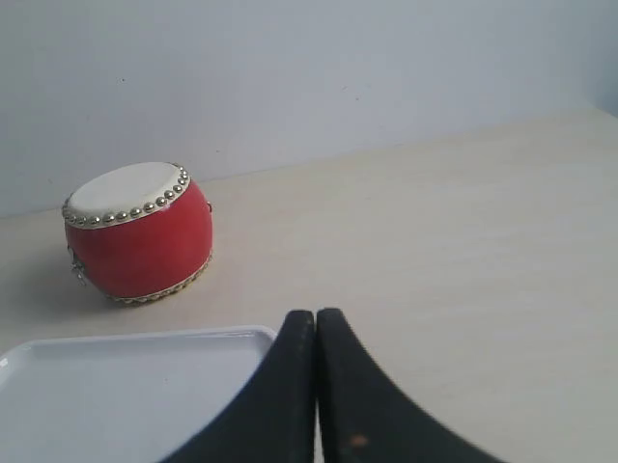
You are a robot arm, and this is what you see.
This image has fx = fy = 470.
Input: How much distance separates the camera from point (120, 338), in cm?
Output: 41.6 cm
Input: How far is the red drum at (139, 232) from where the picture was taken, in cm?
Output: 42.4 cm
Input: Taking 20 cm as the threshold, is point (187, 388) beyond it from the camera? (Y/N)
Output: Y
